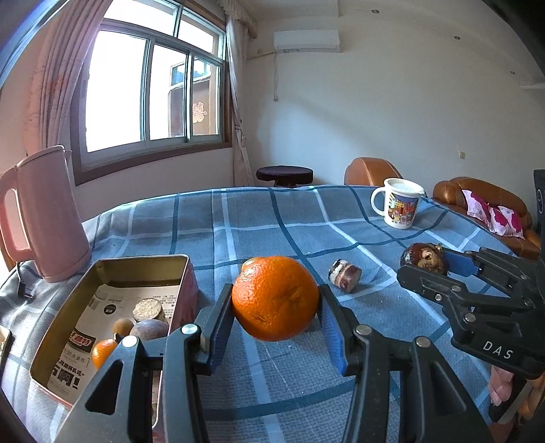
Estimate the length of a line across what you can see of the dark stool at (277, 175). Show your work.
True span ≈ 59.9 cm
Edge pixels: (255, 174), (313, 177)
Span in the image = √((313 − 255)² + (177 − 174)²) = 58 px
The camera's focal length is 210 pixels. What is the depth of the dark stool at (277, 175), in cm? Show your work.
Distance = focal length × true span ÷ span in the image = 210 × 59.9 ÷ 58 = 216.9 cm
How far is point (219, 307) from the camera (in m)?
0.090
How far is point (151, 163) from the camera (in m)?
1.211
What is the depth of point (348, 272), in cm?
23.4
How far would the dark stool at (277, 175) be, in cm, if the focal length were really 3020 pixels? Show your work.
Distance = focal length × true span ÷ span in the image = 3020 × 59.9 ÷ 58 = 3118.9 cm
